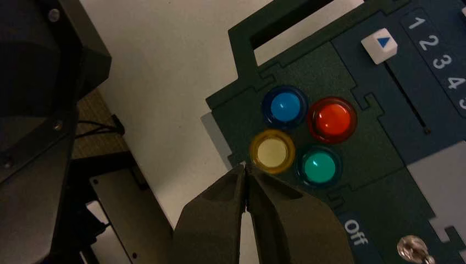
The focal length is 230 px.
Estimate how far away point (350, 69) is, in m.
0.16
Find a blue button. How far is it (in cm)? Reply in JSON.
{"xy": [283, 106], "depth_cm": 16.1}
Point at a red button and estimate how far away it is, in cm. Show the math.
Pixel: (332, 120)
Edge pixels: (308, 120), (356, 120)
Size in the image = 356 - 308 = 48 px
Real size: about 3.1 cm
Distance = focal length * real size / size in the image = 230 * 3.1 / 48 = 14.9 cm
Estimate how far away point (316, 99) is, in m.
0.17
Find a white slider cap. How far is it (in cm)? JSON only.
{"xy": [381, 46], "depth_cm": 14.3}
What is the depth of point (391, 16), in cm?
15.3
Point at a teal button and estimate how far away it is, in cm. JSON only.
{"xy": [319, 166], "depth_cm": 15.7}
